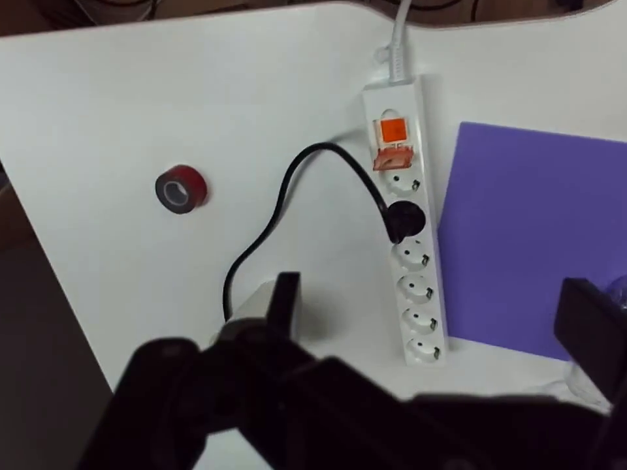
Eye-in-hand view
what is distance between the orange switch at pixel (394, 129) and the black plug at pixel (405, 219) 9.4 centimetres
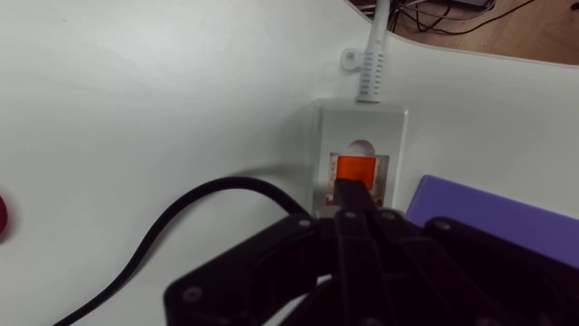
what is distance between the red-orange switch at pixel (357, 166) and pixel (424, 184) 7.3 centimetres
